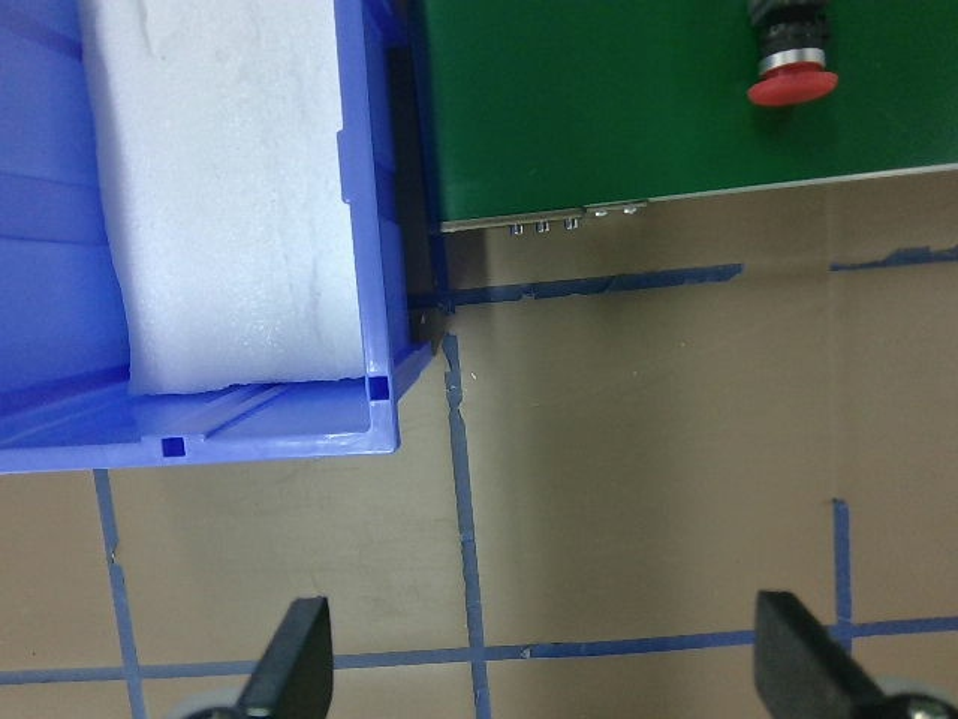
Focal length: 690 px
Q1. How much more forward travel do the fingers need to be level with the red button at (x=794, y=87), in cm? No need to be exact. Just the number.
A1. 19

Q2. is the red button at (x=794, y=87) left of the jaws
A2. no

